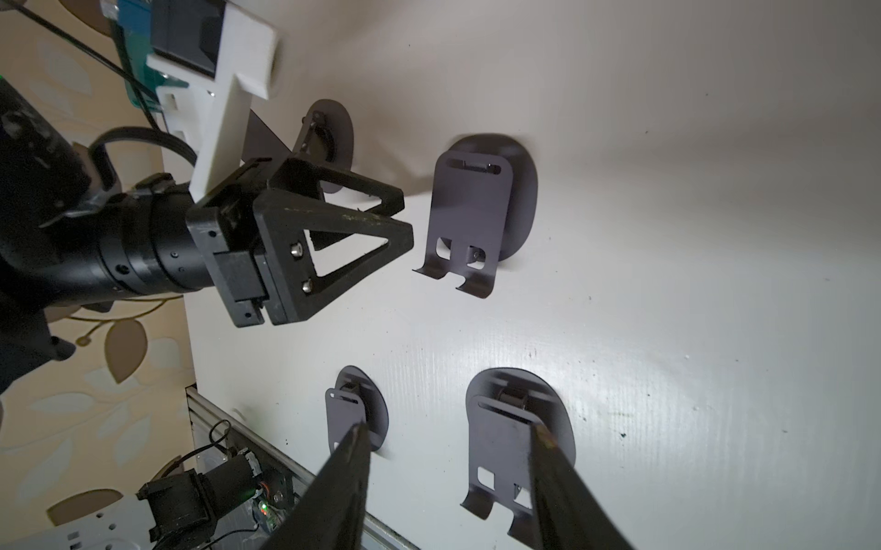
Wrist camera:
| the grey round-based metal phone stand located at <353, 399> L/R | Left |
| gripper advance to level with the grey round-based metal phone stand located at <353, 399> | 164 millimeters |
